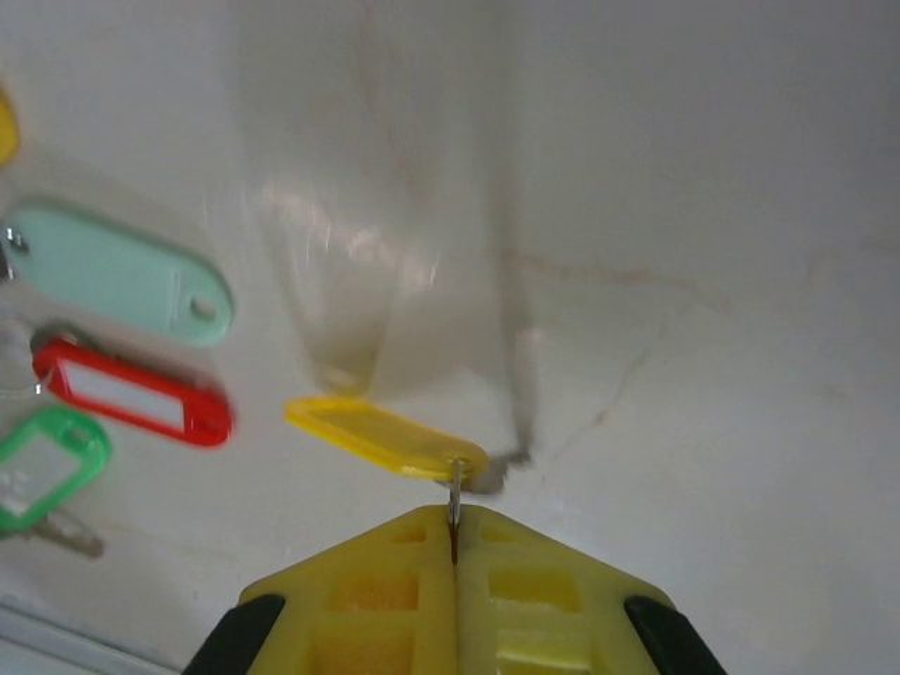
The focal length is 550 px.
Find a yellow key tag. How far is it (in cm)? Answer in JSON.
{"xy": [380, 432], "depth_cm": 12.8}
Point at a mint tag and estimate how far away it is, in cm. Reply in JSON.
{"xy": [125, 273], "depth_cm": 11.4}
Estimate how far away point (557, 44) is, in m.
0.083
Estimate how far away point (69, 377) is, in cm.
13.0
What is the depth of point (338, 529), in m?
0.156
